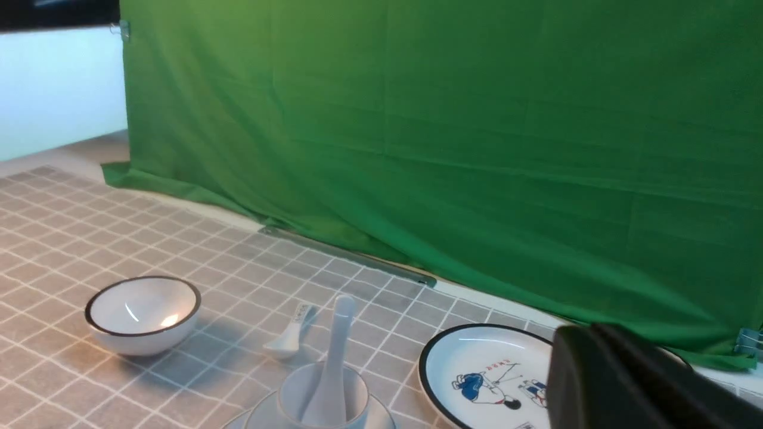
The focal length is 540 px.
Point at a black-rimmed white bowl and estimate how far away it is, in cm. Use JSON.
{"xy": [141, 313], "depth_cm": 59.8}
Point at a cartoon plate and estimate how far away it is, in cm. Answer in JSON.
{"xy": [483, 361], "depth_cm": 61.9}
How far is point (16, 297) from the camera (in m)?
0.65
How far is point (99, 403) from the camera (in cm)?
51.7
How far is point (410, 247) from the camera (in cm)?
78.6
